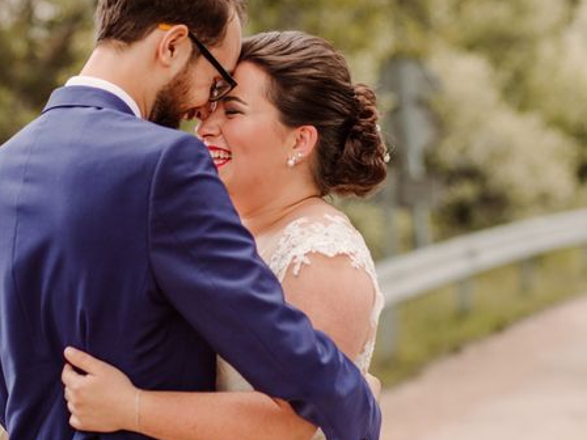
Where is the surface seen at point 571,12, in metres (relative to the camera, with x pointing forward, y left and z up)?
(29.87, -7.48, 5.58)

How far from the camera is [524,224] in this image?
42.6ft

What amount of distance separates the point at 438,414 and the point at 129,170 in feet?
20.6

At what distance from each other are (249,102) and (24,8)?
8.26 meters

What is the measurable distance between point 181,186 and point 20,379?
0.54 metres

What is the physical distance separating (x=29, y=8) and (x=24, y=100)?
2.82 feet

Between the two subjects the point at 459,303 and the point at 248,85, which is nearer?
the point at 248,85

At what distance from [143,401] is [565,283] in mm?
12699

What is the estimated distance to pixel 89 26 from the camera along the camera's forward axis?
409 inches

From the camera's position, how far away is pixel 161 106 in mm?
2391

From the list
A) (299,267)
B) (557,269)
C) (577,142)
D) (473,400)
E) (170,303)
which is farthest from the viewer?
(577,142)

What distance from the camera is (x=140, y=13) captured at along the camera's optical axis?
2.28 m

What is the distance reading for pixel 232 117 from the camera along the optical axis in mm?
2711

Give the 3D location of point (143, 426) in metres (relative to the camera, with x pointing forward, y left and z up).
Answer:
(2.14, 0.29, -0.40)

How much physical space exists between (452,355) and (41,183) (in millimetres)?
8209

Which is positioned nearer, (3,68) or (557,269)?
(3,68)

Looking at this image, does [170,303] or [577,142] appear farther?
[577,142]

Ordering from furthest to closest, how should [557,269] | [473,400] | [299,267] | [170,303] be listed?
[557,269] → [473,400] → [299,267] → [170,303]

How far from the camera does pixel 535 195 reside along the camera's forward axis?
1764 cm

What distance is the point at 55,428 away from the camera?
2.21 m

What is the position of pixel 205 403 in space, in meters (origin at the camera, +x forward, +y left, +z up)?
(2.19, 0.18, -0.37)

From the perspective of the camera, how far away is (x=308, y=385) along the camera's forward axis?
209 centimetres

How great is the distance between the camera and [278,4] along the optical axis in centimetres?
1095
